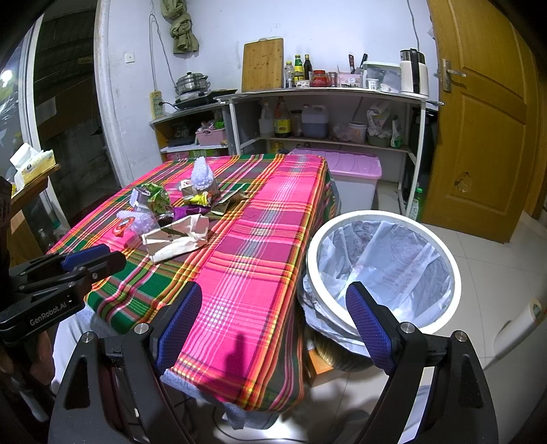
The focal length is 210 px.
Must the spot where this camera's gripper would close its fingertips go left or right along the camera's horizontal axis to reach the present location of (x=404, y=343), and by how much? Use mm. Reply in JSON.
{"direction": "right", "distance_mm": 49}

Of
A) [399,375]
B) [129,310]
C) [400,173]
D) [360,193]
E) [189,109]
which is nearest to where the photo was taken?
[399,375]

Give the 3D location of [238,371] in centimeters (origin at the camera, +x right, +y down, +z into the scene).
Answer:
(-2.8, 11.6, 14.3)

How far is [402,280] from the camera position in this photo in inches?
13.41

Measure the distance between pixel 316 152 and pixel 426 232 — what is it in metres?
1.008

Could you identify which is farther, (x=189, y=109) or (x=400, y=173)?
(x=400, y=173)

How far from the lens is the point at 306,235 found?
11.55 inches

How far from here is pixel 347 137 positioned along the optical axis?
1131 mm

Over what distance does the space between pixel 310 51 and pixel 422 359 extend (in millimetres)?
1562

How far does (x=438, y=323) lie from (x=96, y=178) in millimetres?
3680

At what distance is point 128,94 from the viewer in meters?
0.990

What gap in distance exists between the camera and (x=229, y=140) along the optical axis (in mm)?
1145

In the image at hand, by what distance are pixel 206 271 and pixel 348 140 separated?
1.203 meters

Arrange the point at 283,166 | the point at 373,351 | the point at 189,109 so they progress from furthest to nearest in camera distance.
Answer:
the point at 189,109 > the point at 283,166 > the point at 373,351

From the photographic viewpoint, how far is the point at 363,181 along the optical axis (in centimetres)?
92.1

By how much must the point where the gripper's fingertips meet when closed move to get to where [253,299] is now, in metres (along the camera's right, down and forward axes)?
(-0.020, 0.033, 0.075)

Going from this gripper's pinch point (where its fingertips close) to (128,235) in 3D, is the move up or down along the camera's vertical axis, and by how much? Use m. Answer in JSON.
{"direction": "up", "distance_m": 0.026}

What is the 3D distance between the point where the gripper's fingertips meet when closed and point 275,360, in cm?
8.9

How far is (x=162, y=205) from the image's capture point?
33.3 cm

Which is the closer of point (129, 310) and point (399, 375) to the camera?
point (399, 375)

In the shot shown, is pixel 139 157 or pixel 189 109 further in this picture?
pixel 139 157

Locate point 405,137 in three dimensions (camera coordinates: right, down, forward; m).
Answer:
(0.836, -0.576, 1.030)

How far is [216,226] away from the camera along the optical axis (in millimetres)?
319

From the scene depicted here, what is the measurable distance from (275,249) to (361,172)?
0.825 meters

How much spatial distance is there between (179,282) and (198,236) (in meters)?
0.069

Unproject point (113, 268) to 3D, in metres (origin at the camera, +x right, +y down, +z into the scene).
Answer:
(-0.140, 0.034, 0.144)

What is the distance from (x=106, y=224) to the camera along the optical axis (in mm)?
374
